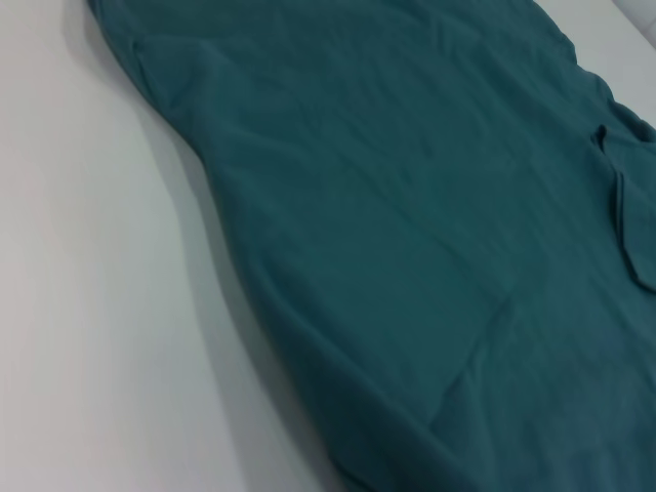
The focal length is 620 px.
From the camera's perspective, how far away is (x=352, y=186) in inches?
11.96

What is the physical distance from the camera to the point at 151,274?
224 millimetres

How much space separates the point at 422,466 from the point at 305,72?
224mm

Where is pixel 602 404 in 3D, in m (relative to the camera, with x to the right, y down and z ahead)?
(0.137, 0.075, 0.308)

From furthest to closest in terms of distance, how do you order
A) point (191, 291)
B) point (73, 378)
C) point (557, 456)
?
point (557, 456), point (191, 291), point (73, 378)

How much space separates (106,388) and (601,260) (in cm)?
31.1

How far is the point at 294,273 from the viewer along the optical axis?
25.2cm

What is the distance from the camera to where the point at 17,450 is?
175 mm

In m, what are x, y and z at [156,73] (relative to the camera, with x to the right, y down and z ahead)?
(-0.074, -0.079, 0.281)

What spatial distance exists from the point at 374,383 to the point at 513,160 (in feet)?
0.767

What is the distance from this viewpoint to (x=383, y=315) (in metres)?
0.266

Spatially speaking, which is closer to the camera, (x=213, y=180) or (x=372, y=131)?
(x=213, y=180)

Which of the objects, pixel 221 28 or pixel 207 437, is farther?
pixel 221 28

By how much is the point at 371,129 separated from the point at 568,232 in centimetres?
14.4

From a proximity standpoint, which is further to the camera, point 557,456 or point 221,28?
point 221,28

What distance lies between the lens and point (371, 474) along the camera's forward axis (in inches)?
8.69

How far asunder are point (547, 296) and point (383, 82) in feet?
0.534

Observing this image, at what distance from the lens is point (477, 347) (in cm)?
28.5

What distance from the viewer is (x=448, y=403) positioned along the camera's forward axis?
0.257m

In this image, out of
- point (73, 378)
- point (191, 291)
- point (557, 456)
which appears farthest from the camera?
point (557, 456)

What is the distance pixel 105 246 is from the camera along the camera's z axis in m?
0.220

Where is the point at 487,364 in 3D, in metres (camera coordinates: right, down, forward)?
(0.075, 0.051, 0.283)

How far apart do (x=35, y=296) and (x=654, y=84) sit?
2.536 ft
